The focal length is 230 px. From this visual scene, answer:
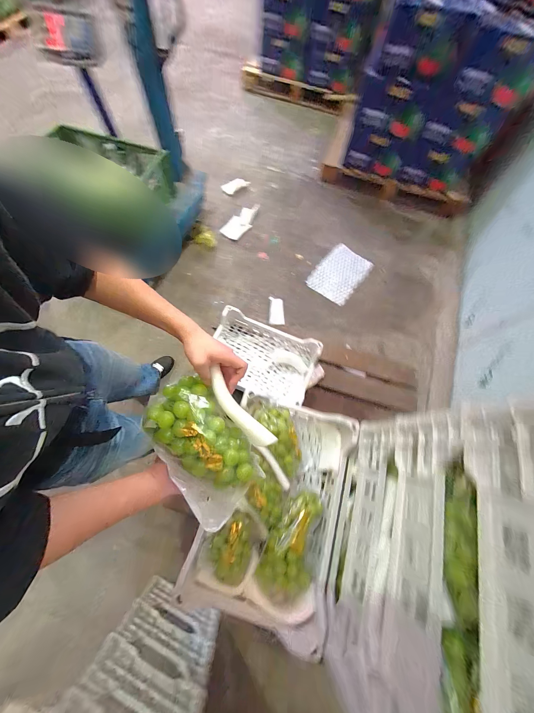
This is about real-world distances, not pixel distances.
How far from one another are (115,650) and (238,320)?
1371 mm

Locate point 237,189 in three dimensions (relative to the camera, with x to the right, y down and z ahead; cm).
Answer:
(-24.8, -141.8, 198.5)

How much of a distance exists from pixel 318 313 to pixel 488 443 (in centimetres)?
146.1

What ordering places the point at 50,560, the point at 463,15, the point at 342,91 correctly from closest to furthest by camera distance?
the point at 50,560 → the point at 463,15 → the point at 342,91

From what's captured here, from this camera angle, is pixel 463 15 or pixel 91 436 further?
pixel 463 15

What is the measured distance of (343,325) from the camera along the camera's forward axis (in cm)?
166.5

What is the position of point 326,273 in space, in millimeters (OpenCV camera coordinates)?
(462, -645, 1829)

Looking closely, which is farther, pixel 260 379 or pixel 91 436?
pixel 260 379

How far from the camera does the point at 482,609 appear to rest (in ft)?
0.874

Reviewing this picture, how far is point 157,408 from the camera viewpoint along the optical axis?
0.434 m

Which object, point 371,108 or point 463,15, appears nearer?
point 463,15

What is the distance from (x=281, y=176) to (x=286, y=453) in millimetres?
2418

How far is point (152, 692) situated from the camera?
2.472 ft

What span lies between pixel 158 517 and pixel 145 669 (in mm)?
698

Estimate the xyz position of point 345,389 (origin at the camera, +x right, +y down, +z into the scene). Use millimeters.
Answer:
(452, 191, 1355)

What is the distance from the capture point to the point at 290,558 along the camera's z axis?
61.9 cm

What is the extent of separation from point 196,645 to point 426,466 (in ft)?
4.176

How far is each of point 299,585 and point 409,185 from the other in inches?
99.58

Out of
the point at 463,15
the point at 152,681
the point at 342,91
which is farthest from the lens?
the point at 342,91

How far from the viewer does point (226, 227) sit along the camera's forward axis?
1921 millimetres

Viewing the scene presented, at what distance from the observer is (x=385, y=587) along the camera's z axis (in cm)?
42.6

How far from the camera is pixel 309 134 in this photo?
209.7cm

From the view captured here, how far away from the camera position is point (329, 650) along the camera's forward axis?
0.520m
